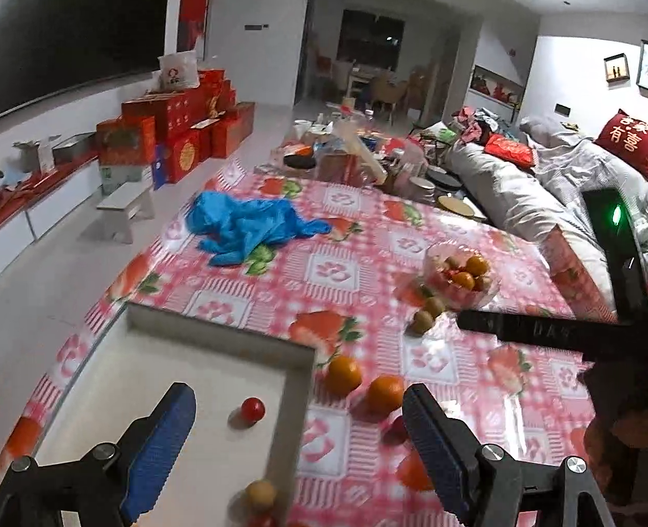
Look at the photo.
Question: How far does the point at [539, 122] lie from the point of view of this shot? In feet, please. Just the number.
Answer: 7.1

Question: What's the range from the camera to the point at [481, 164]? In feet, please. Just the number.
Answer: 6.6

Question: I'd like the distance from the camera to the point at [519, 92]. In feet, please. Just the number.
Answer: 11.9

Question: What's the length of the vector from the point at [193, 71] to the point at [495, 323]? In feet, please. Just the number.
Answer: 8.1

Question: whats closer to the camera the point at [104, 405] or the point at [437, 324]
Answer: point at [104, 405]

Question: Estimate, in the real 3D scene, the distance from the point at [539, 122] to the point at [104, 405]. In feet, please. Just the number.
Answer: 10.6

Question: How far does the camera sit from the point at [193, 71]? In feet, please. Just the number.
Answer: 6.2

